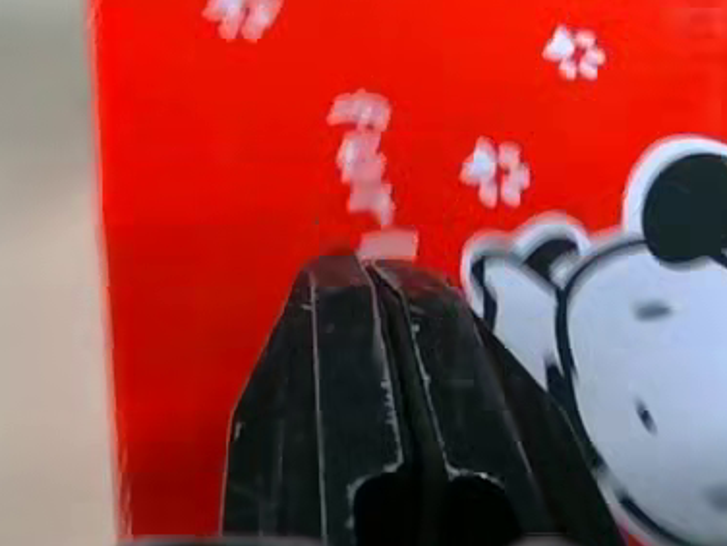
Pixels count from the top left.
**Give the depth of pixel (505,444) relative to the camera.
A: 0.037 m
B: 0.021 m
C: 0.114 m
D: 0.065 m**
D: 0.065 m

**how far away is pixel (474,463) from pixel (532,254)
A: 0.040 m
B: 0.127 m
C: 0.022 m
D: 0.071 m**
D: 0.071 m

**From this vantage point, how far off is pixel (474,463)?
A: 0.063 m
B: 0.088 m**
A: 0.063 m

**Tell me the distance from the viewpoint to pixel (345,12).
A: 0.044 m
B: 0.137 m
C: 0.078 m**
B: 0.137 m

**how far away is pixel (668,459) from the camera in this shot
A: 0.845 m
B: 0.115 m
C: 0.224 m
D: 0.435 m**
B: 0.115 m

**is pixel (532,254) nearer to camera compared to pixel (345,366)
A: Yes
B: No**
B: No

